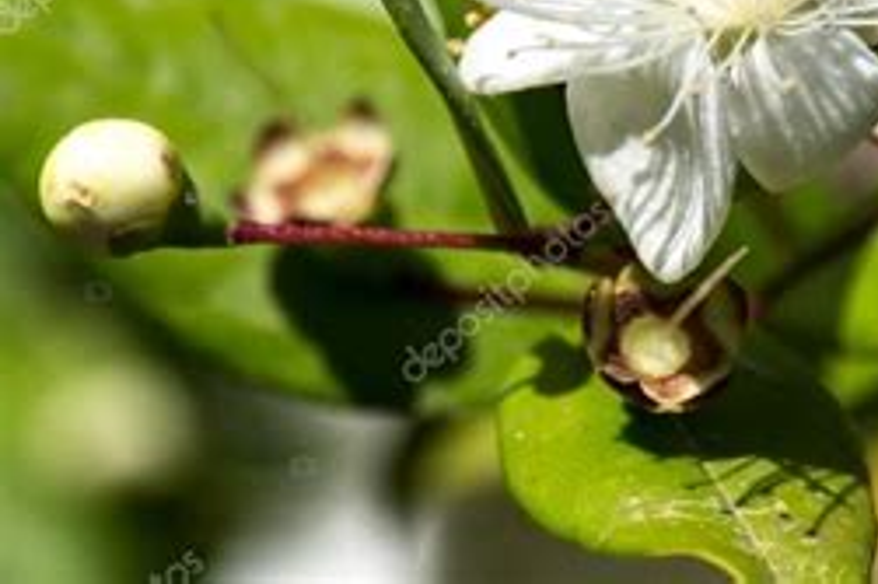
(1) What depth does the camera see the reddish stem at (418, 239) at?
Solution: roughly 0.151 metres
